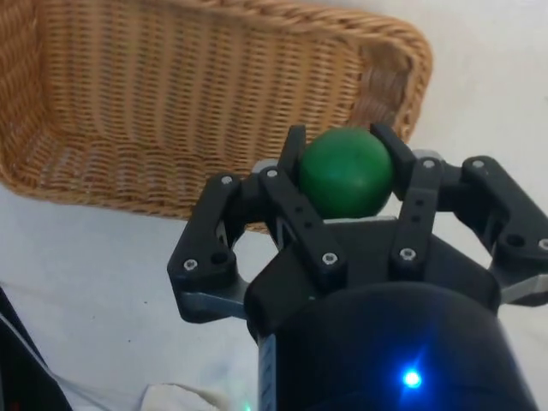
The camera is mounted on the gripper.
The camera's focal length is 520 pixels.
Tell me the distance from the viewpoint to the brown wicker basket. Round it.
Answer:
41 cm
